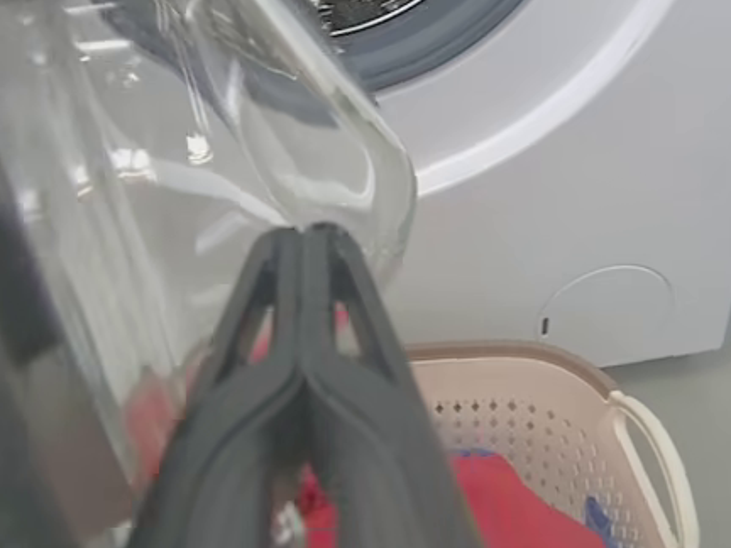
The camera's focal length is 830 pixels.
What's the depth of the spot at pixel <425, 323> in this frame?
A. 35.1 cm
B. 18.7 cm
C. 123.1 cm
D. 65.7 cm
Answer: D
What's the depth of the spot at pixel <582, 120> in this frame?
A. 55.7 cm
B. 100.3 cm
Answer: A
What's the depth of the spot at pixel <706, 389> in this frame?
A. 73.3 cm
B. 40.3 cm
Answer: A
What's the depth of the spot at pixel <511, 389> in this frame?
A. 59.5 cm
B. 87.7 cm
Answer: A
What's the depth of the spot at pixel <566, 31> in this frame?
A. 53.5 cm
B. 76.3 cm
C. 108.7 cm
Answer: A
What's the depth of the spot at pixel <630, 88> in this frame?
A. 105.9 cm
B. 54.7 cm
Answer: B
